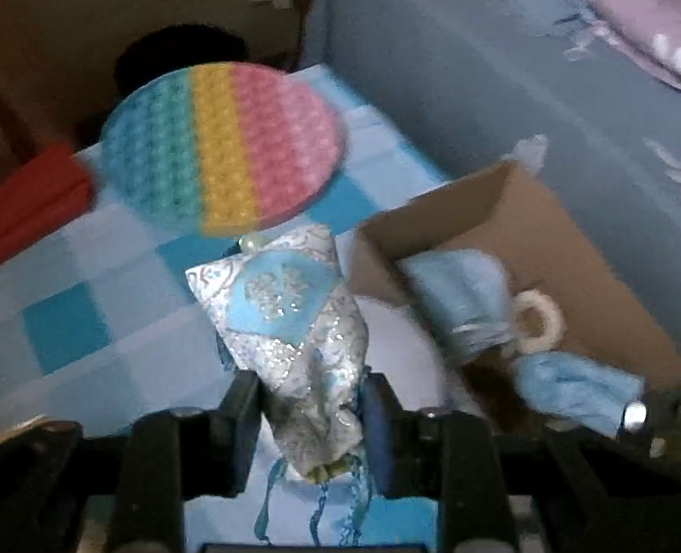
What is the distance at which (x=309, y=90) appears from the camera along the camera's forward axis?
1.663ft

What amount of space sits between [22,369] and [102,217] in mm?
134

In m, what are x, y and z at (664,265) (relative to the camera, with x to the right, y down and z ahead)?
(0.428, -0.009, 0.686)

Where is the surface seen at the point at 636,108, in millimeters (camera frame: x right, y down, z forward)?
(447, -245, 768)

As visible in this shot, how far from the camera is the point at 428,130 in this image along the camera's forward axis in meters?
0.988

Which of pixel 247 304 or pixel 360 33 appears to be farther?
pixel 360 33

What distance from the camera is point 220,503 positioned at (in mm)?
309

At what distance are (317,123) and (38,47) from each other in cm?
81.0

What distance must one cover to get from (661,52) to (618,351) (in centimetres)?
65.5

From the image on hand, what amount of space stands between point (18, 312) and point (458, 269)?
300 mm

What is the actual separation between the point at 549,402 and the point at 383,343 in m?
0.113

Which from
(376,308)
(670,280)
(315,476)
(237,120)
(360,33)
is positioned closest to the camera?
(315,476)

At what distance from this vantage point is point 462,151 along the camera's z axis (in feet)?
3.073

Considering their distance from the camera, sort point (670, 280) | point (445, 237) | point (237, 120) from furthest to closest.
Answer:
1. point (670, 280)
2. point (237, 120)
3. point (445, 237)

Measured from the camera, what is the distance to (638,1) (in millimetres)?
772

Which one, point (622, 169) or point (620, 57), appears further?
point (620, 57)

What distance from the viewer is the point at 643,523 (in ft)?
0.214

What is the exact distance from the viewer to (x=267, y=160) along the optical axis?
1.486 feet

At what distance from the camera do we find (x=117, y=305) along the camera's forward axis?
37.6 centimetres

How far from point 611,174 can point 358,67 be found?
55.7 cm

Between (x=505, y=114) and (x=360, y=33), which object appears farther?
(x=360, y=33)

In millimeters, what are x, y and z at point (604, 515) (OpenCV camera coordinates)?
(36, 32, 68)

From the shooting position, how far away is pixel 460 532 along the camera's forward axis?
0.218ft
